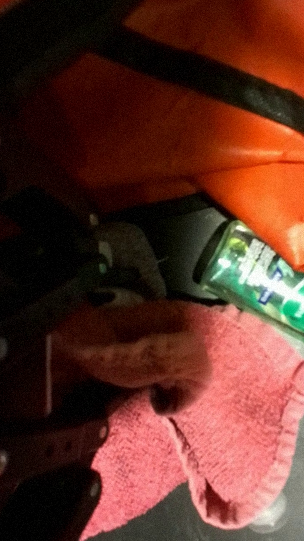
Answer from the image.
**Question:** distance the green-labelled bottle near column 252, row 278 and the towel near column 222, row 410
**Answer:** About 6.4 centimetres, straight-line.

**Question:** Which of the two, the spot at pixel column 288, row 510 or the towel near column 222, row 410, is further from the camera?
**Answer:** The spot at pixel column 288, row 510, I'd say.

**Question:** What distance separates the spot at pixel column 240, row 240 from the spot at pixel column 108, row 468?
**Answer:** Around 12.8 centimetres.

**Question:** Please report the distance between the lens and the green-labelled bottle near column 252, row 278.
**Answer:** 15.3 centimetres from the camera.

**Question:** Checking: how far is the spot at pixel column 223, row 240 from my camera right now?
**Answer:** Estimated at 16.4 centimetres.

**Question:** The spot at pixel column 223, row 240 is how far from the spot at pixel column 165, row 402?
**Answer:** I get 8.5 centimetres.

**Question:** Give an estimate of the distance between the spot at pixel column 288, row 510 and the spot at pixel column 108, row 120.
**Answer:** About 21.8 centimetres, straight-line.

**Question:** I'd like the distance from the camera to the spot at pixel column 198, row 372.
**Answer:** It's roughly 14.2 centimetres from the lens.

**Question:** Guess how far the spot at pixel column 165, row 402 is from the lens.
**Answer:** 15.2 centimetres from the camera.

